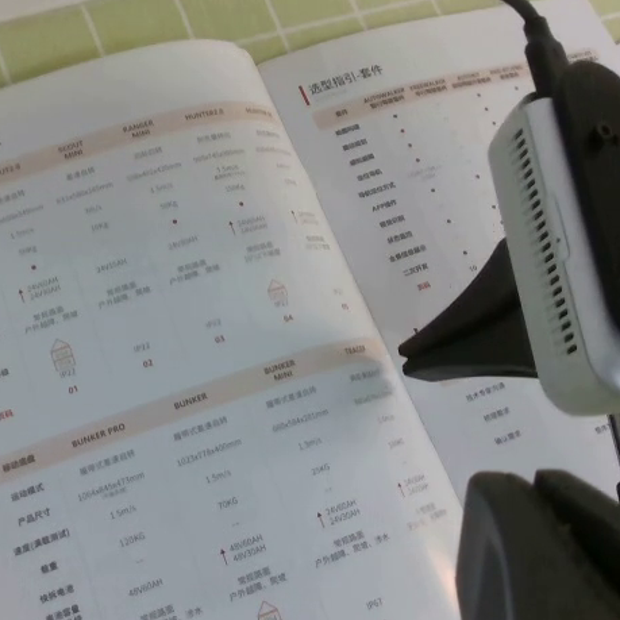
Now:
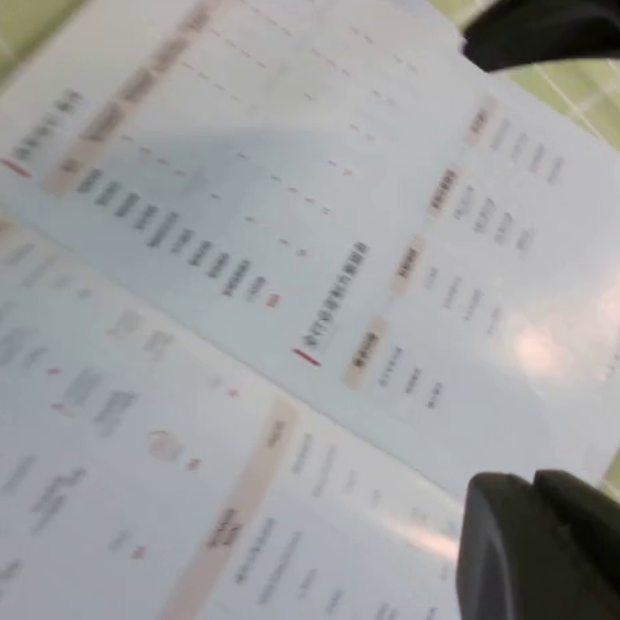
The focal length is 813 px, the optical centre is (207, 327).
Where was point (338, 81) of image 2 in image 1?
out of view
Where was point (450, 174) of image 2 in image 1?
out of view
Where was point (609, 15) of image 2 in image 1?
moved
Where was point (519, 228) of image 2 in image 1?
out of view
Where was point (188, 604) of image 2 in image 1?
hidden
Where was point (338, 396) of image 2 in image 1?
out of view
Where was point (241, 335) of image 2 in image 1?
hidden
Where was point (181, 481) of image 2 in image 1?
hidden
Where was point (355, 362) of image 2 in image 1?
out of view
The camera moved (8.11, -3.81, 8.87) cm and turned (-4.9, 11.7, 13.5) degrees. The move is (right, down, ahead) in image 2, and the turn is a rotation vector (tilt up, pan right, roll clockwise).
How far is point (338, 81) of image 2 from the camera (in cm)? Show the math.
Same point in image 1: out of view, so can't triangulate
Depth ≈ 39.3 cm
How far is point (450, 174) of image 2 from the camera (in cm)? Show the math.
Same point in image 1: out of view, so can't triangulate
Depth ≈ 38.8 cm
